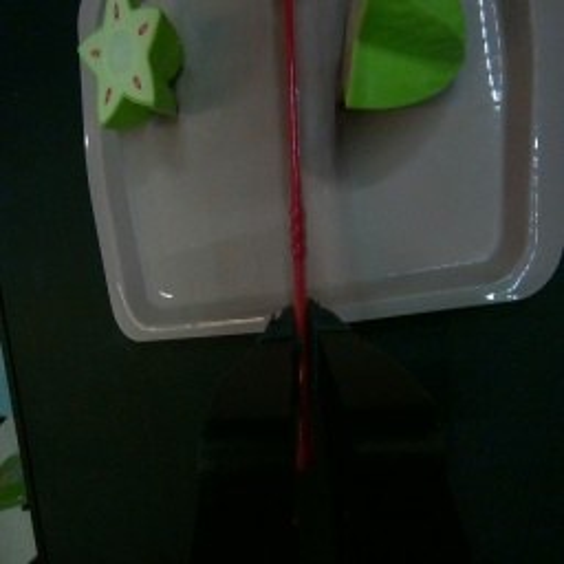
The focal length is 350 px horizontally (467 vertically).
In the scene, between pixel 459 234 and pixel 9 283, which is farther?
pixel 9 283

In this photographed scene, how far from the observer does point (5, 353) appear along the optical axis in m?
0.242

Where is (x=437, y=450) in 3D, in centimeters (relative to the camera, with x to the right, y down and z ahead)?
(3.2, 2.7, 7.2)

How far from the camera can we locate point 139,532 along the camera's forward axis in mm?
216

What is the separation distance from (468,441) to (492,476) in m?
0.015

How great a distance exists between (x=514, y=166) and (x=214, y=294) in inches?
5.77

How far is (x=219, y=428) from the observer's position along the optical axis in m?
0.073

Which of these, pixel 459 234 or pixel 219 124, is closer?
pixel 459 234

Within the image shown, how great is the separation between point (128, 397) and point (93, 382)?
28 mm

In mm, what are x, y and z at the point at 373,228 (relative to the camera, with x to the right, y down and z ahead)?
(42, -18, 161)

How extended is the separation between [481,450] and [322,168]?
120mm

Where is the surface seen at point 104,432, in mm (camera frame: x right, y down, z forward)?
(-115, 73, 219)

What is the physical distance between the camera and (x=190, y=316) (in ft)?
0.637

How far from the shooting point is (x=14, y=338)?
0.239 m

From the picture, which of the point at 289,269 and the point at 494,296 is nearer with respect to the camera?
the point at 494,296

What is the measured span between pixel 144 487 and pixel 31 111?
196 mm

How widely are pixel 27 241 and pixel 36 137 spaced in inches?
2.04

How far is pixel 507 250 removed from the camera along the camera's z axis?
0.143 meters

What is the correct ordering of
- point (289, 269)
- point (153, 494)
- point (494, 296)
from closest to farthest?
point (494, 296)
point (289, 269)
point (153, 494)

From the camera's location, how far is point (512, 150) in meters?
0.141

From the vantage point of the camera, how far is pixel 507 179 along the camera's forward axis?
0.467 feet

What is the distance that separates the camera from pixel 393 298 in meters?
0.156

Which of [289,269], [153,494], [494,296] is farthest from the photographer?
[153,494]
